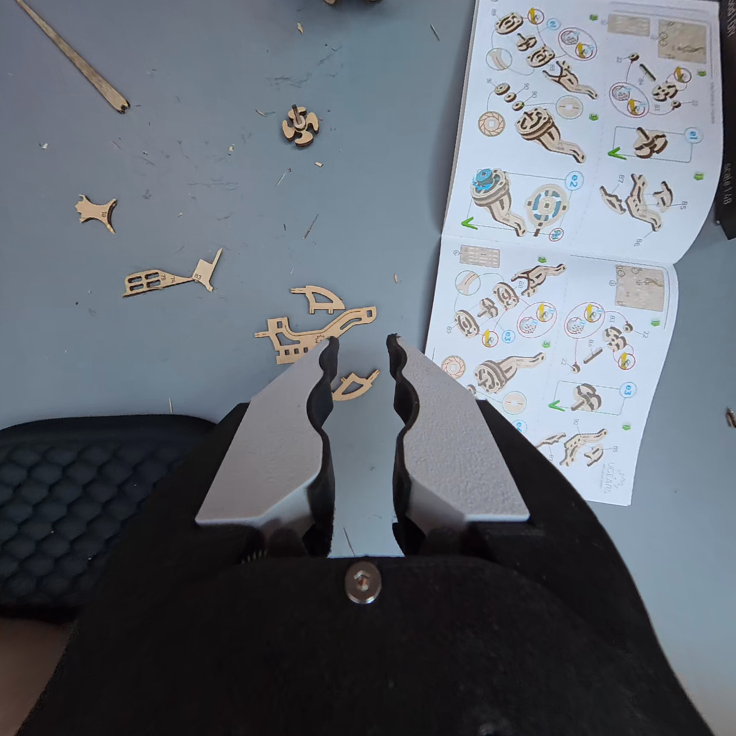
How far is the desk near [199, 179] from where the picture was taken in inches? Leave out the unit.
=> 7.7
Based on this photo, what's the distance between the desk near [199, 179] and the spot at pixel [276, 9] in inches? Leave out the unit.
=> 4.5
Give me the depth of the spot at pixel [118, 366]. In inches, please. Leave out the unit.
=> 8.0
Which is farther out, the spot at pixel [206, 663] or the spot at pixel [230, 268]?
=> spot at pixel [230, 268]
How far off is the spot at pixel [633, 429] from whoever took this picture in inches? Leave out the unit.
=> 7.5
